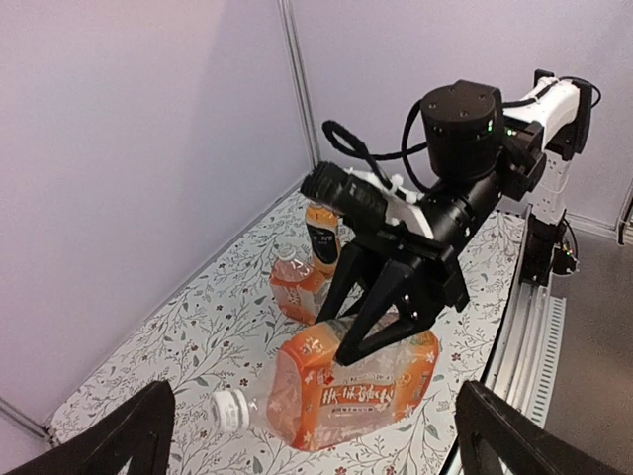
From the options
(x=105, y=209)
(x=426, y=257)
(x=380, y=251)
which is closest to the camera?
(x=426, y=257)

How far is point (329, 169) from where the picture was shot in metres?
0.197

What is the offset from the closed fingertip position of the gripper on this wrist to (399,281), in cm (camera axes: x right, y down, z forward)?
(5.4, -2.1, 11.3)

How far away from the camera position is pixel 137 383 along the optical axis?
0.605 m

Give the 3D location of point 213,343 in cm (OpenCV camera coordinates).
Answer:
(-21.3, 23.4, 66.8)

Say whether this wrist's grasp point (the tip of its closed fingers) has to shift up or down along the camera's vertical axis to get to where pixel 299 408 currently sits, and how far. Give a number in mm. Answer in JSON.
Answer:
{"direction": "down", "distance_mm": 73}

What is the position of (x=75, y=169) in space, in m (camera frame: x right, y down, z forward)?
(-0.473, -0.127, 0.548)

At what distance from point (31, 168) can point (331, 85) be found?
2.801 feet

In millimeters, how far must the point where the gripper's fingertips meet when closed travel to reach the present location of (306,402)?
143

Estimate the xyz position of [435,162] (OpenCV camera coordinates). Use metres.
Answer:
(0.095, -0.055, 0.247)

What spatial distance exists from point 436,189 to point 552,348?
49.7 cm

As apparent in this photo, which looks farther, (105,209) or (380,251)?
(105,209)

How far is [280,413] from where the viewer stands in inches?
8.73

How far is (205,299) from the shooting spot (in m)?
0.775

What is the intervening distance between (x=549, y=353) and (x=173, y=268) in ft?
2.855

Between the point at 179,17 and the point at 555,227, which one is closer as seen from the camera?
the point at 555,227

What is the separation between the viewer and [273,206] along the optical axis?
104.2 centimetres

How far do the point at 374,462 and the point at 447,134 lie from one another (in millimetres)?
476

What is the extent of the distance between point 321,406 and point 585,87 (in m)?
0.505

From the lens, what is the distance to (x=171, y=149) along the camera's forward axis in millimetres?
728

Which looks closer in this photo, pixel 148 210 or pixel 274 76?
pixel 148 210

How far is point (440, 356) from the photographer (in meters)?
0.558

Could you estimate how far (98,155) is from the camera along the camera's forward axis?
1.913 feet

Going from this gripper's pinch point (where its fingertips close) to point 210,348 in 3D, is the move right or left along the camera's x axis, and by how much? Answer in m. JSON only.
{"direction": "left", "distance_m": 0.218}

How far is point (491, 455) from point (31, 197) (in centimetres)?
72.6

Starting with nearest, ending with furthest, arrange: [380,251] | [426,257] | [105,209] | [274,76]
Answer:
[426,257]
[380,251]
[105,209]
[274,76]

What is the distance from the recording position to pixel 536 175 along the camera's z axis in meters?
0.265
